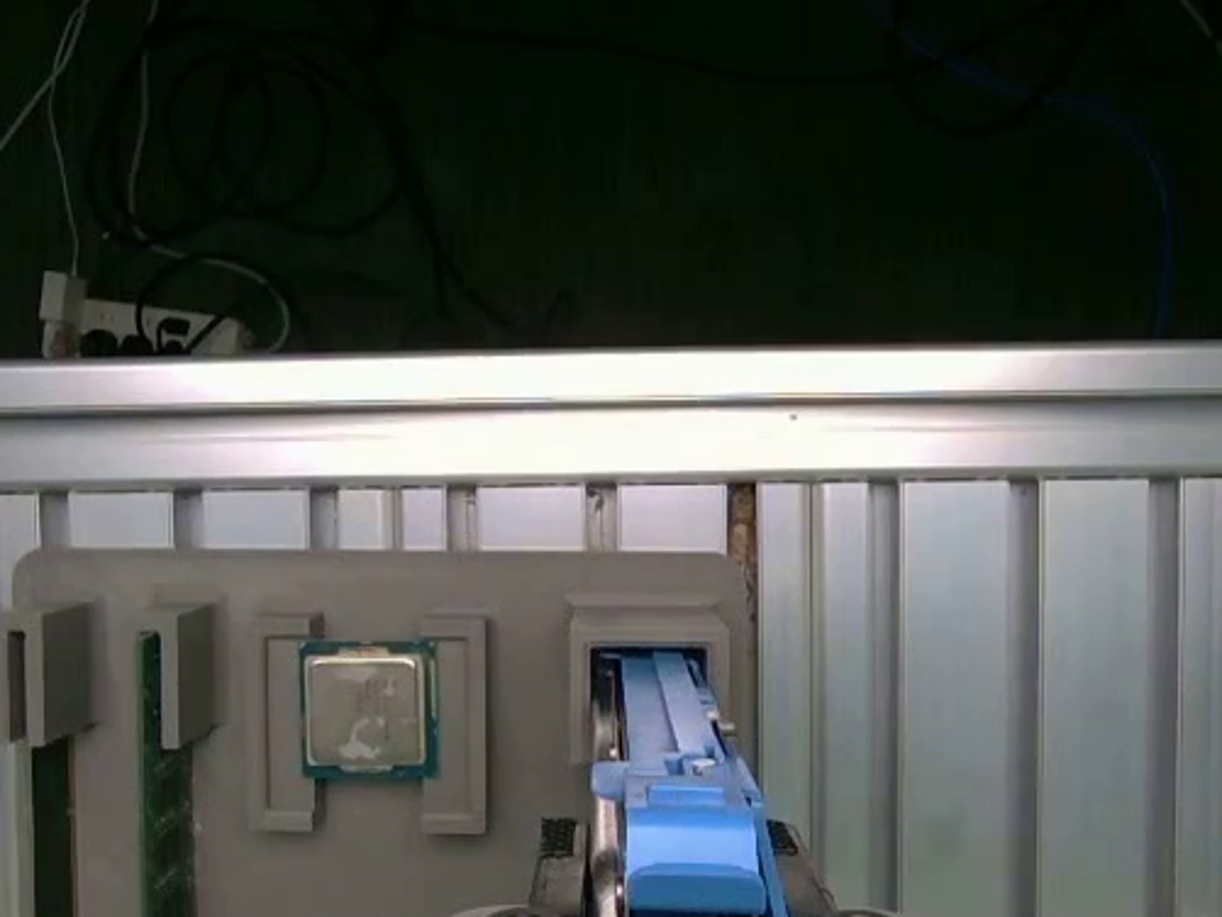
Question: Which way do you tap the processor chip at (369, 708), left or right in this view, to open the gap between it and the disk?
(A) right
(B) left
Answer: (B)

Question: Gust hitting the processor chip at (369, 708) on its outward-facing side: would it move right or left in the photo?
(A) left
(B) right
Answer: (B)

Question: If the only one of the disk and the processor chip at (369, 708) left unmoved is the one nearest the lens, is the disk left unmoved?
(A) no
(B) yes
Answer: (B)

